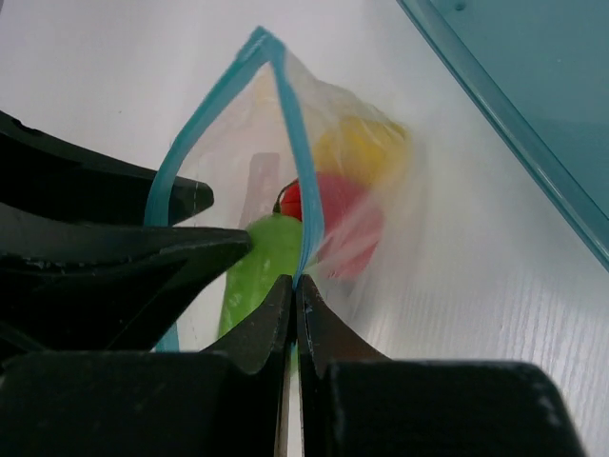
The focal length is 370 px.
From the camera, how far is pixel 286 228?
177 mm

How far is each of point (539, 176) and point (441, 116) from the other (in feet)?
0.398

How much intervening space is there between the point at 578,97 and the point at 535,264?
0.413 feet

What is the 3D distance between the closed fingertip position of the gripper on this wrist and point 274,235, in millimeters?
32

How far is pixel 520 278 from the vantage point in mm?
264

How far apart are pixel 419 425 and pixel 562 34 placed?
13.77 inches

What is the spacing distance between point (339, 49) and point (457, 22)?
10.0cm

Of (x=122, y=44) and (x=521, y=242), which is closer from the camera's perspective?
(x=521, y=242)

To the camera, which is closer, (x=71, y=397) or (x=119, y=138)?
(x=71, y=397)

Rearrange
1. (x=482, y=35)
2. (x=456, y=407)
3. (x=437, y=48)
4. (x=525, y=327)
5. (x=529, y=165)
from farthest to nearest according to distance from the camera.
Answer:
(x=482, y=35)
(x=525, y=327)
(x=437, y=48)
(x=529, y=165)
(x=456, y=407)

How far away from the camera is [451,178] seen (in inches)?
11.39

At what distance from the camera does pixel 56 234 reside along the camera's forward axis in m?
0.093

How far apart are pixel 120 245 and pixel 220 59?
0.328m

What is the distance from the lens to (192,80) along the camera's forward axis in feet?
1.275

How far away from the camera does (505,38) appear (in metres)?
0.291

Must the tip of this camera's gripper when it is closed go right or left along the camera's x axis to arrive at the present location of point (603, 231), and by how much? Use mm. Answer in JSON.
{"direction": "right", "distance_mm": 151}

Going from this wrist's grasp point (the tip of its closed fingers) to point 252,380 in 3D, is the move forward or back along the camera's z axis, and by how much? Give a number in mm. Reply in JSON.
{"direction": "back", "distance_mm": 107}

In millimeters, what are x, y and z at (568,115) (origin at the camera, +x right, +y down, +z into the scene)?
(193, -85, 269)

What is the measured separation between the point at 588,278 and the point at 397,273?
0.419 ft

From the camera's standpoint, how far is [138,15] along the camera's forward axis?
42.9cm

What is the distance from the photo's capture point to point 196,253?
0.135m

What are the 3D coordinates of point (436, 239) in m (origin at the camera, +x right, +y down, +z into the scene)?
(0.102, 0.006, 0.287)

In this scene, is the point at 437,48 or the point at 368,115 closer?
the point at 437,48

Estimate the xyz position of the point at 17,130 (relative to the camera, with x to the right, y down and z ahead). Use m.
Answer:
(-0.092, -0.032, 0.118)

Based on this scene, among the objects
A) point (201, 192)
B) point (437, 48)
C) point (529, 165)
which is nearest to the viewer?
point (201, 192)

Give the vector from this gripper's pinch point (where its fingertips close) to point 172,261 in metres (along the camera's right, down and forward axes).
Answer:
(-0.041, -0.010, -0.022)

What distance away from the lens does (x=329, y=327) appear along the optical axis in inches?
3.60
